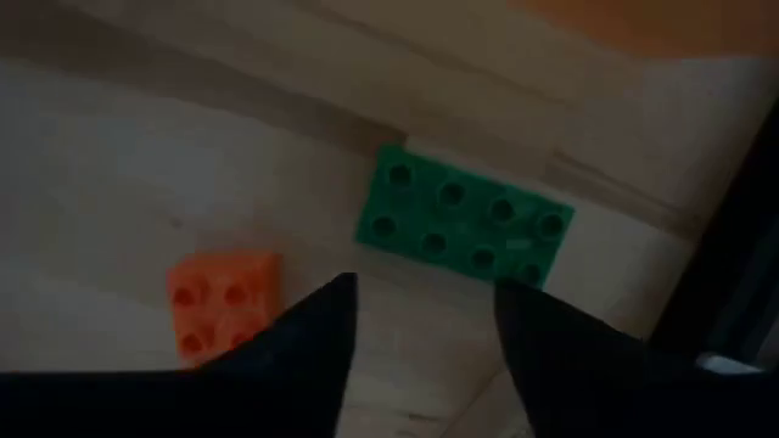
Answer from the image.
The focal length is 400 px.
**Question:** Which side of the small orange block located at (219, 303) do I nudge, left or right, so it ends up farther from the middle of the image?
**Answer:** right

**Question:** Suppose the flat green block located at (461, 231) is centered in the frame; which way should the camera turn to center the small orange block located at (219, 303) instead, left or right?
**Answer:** left

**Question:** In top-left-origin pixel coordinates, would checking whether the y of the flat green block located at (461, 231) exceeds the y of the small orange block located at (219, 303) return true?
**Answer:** no

